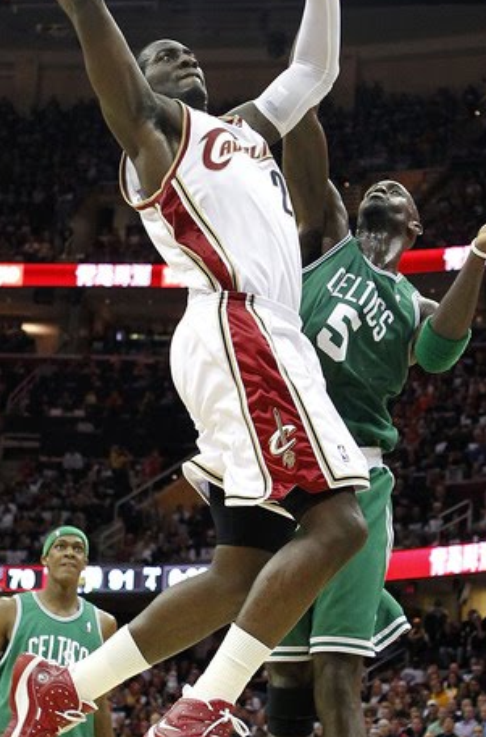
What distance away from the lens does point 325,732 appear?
5.02 metres

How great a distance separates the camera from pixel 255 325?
4.52 m

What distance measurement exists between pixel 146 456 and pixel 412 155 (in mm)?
8335

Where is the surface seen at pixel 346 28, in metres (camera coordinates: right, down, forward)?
(2.29, -7.52, 36.65)

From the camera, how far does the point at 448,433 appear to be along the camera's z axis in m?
29.9

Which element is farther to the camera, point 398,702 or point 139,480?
point 139,480

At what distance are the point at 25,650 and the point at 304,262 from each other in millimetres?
2359

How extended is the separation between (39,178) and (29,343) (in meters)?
3.80

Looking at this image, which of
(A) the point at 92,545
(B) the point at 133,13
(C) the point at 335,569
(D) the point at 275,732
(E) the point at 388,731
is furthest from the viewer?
(B) the point at 133,13

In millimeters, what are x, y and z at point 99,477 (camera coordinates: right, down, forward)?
(-2869, 2178, 33088)

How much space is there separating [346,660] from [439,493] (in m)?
22.9

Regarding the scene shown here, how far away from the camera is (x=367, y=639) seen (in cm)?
521

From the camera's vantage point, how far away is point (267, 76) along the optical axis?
124ft

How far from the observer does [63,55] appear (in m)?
39.4

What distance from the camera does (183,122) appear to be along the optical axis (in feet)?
15.4

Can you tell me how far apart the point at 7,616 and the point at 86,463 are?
1053 inches

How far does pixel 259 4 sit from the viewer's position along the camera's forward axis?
27901 mm

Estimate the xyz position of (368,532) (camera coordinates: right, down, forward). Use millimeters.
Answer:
(369, 480, 4826)

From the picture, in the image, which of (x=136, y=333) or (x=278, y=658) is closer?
(x=278, y=658)

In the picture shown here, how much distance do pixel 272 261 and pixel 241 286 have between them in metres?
0.14

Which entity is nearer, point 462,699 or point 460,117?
point 462,699

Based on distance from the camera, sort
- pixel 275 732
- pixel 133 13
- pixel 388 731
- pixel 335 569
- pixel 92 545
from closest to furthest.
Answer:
pixel 335 569 < pixel 275 732 < pixel 388 731 < pixel 92 545 < pixel 133 13

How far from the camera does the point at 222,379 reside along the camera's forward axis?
4.49 meters
